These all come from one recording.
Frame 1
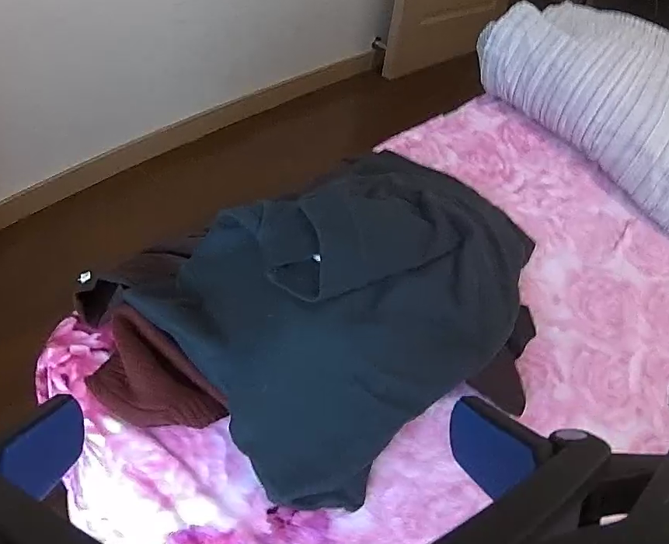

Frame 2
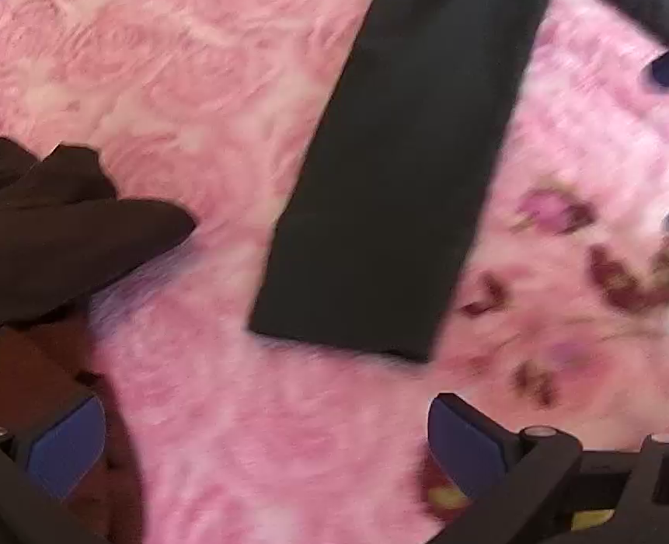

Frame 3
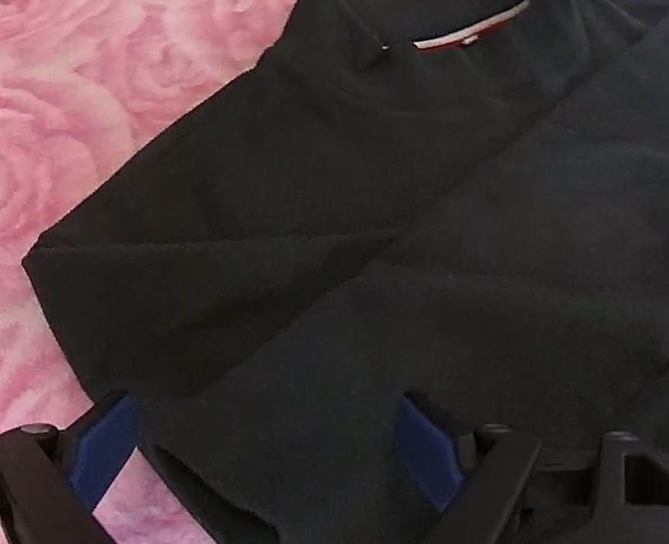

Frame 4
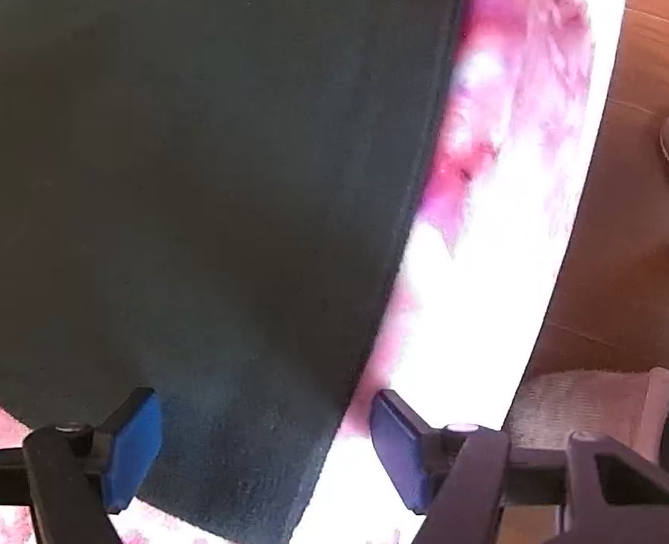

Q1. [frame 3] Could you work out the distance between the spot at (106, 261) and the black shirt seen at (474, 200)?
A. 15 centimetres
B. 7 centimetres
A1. A

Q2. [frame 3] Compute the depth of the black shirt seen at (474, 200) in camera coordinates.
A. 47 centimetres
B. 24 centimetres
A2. B

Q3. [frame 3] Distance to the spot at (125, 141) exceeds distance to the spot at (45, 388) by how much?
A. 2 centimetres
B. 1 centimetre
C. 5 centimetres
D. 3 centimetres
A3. C

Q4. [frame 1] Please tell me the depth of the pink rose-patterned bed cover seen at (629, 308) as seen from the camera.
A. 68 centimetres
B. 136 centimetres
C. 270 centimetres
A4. A

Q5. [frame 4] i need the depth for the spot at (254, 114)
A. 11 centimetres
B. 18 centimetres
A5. B

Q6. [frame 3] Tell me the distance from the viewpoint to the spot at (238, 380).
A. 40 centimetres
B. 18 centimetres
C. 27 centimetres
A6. B

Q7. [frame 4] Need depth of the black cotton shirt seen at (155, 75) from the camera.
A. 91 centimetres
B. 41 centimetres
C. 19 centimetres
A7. C

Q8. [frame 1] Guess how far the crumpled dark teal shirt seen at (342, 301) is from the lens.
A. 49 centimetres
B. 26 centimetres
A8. A

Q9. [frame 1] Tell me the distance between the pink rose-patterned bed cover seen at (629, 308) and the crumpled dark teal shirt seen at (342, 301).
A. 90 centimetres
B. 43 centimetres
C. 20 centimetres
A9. B

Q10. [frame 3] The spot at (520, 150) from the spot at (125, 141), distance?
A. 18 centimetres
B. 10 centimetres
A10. A

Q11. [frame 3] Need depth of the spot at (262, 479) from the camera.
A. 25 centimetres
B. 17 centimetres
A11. B

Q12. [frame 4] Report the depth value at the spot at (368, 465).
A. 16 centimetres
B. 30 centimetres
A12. A

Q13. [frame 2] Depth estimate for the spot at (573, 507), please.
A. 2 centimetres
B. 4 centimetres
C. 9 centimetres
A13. C

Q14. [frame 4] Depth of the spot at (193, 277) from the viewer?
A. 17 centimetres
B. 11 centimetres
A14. A

